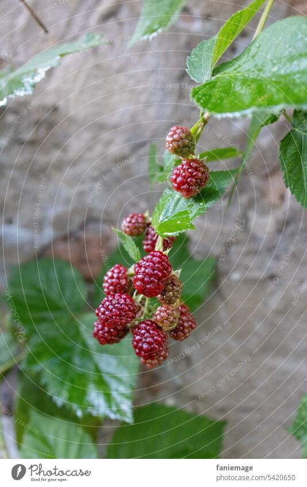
The width across the unripe blackberry at <152, 273> works out to two centimetres.
Tip to tip, the cluster of red berry at <152, 275> measures about nine centimetres.
The camera is separated from the cluster of red berry at <152, 275> by twenty-five centimetres.
